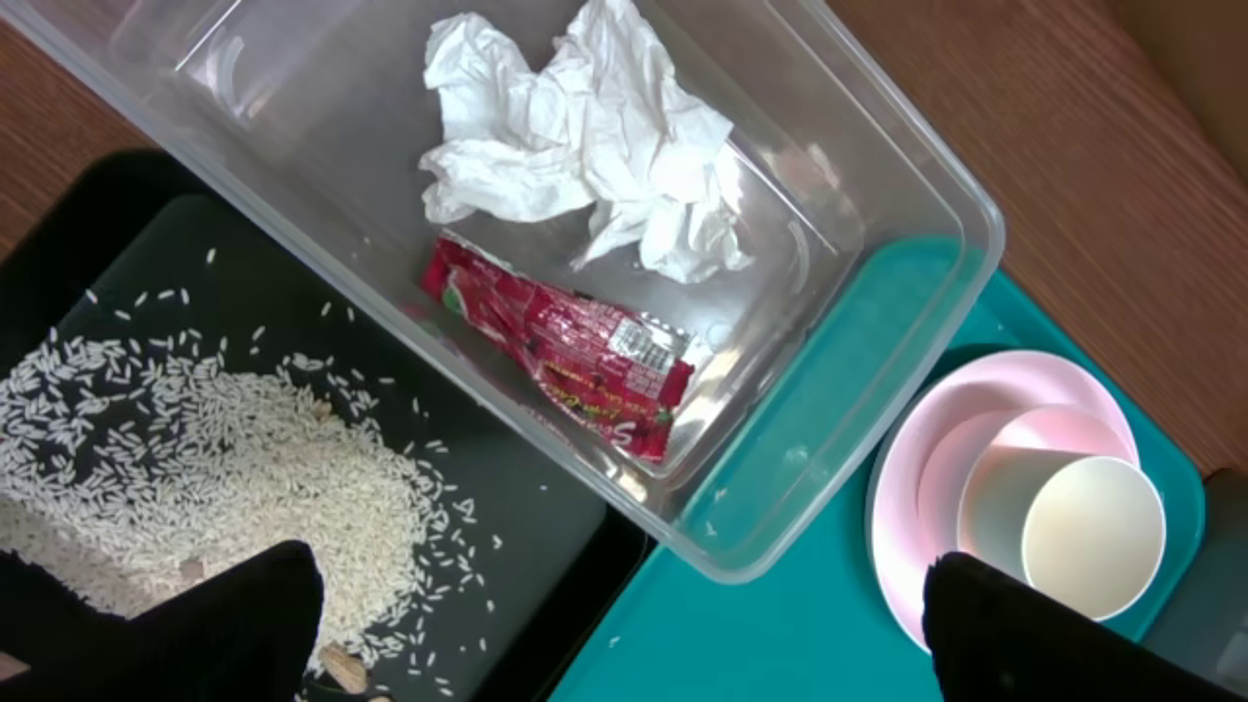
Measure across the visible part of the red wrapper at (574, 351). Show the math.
Actual size: about 13.0 cm
Edges: (426, 272), (676, 406)
Size in pixels = sqrt((676 - 426)^2 + (406 - 272)^2) = 284 px
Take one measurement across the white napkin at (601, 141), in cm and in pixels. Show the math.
Actual size: about 12.3 cm
Edges: (445, 141), (726, 141)
Size in pixels = 726 - 445 = 281 px
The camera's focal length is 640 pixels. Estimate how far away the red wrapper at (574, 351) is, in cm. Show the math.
Distance = focal length * actual size / size in pixels = 640 * 13.0 / 284 = 29.3 cm
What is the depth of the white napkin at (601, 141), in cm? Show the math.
Distance = focal length * actual size / size in pixels = 640 * 12.3 / 281 = 28.0 cm
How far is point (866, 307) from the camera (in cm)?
32.6
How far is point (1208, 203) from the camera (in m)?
0.41
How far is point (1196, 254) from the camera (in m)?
0.41
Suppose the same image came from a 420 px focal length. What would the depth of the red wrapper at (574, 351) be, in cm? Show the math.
Distance = focal length * actual size / size in pixels = 420 * 13.0 / 284 = 19.2 cm
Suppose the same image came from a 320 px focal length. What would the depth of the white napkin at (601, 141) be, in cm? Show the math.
Distance = focal length * actual size / size in pixels = 320 * 12.3 / 281 = 14.0 cm
